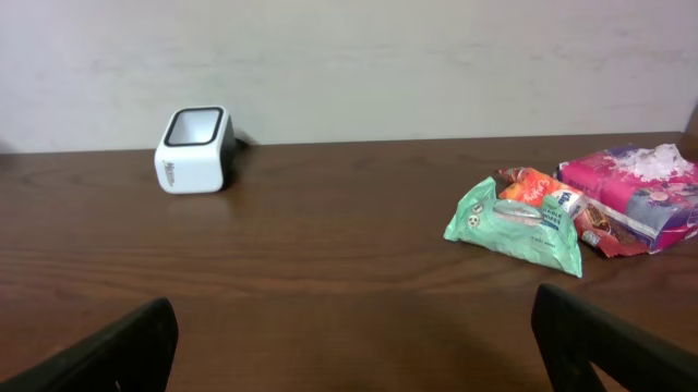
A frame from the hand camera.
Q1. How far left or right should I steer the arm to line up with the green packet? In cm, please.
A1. right 16.9cm

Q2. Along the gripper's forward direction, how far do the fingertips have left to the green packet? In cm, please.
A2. 21.6cm

